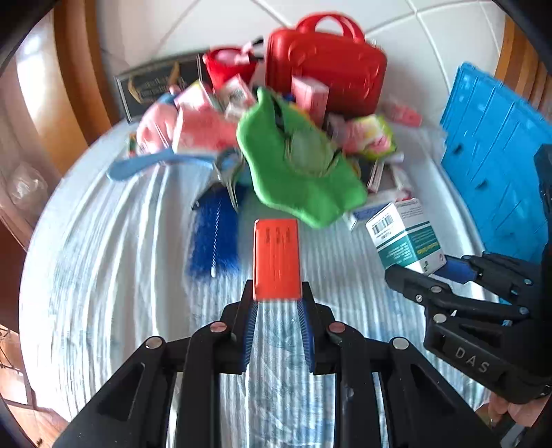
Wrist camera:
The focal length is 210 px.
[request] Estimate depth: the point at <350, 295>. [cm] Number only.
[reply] 24.2
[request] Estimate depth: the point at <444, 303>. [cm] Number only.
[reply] 8.3
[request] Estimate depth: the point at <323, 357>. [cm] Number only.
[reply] 6.6
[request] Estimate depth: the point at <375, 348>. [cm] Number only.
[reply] 6.9
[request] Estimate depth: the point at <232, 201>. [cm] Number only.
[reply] 28.9
